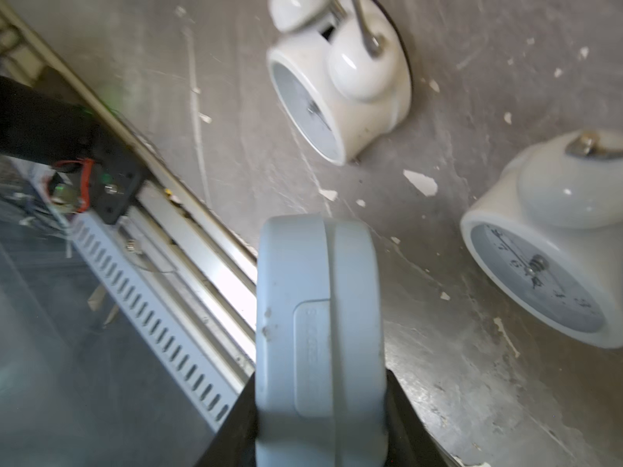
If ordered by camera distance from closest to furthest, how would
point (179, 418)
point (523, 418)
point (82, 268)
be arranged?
point (523, 418) → point (179, 418) → point (82, 268)

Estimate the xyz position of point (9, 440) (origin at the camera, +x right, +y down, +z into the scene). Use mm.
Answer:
(-340, 216, 303)

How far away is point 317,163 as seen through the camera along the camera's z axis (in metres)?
0.215

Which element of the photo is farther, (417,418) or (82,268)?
(82,268)

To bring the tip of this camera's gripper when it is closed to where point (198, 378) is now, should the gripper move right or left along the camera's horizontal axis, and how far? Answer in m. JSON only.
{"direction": "left", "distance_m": 0.102}

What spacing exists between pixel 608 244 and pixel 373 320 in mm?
93

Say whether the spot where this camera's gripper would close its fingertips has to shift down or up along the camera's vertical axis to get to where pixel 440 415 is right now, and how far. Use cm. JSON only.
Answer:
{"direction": "down", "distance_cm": 6.8}

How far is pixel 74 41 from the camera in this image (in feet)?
0.994

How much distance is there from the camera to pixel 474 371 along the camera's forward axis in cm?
17.7

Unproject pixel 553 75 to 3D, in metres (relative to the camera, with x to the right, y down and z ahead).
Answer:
(0.161, -0.098, 0.171)

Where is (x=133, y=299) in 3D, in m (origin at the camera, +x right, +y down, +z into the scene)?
(-0.172, 0.060, 0.259)

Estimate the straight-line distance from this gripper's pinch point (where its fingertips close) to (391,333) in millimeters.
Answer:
115

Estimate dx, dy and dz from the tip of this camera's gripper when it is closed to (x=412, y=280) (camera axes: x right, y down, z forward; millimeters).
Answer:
(71, -19, 95)

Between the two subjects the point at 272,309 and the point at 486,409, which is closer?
the point at 272,309

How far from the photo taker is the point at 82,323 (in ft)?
0.912

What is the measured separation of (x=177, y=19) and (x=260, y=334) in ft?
1.043

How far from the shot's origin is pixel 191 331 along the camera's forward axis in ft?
0.783

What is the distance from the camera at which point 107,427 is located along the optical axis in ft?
0.856

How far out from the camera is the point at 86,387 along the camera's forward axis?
272 millimetres

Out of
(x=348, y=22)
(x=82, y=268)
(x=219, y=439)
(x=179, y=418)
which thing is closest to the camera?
(x=219, y=439)

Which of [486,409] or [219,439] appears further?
[486,409]

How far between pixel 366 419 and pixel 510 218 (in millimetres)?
96

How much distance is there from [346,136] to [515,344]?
0.549ft

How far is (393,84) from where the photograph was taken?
0.135 metres

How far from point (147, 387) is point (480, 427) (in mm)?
279

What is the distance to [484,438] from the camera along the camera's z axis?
0.567ft

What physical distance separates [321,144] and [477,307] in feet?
0.497
